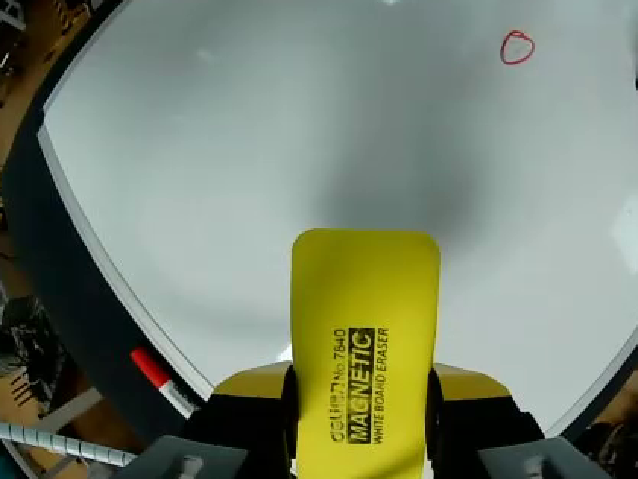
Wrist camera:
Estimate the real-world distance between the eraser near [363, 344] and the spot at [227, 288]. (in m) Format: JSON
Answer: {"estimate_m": 0.141}
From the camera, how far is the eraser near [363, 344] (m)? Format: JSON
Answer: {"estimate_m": 0.093}
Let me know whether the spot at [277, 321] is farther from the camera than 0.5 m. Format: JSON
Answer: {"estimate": false}
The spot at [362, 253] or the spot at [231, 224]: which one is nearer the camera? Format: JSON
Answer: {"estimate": "spot at [362, 253]"}
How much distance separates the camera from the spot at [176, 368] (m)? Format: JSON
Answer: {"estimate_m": 0.222}
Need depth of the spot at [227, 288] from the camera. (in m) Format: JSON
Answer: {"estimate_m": 0.212}
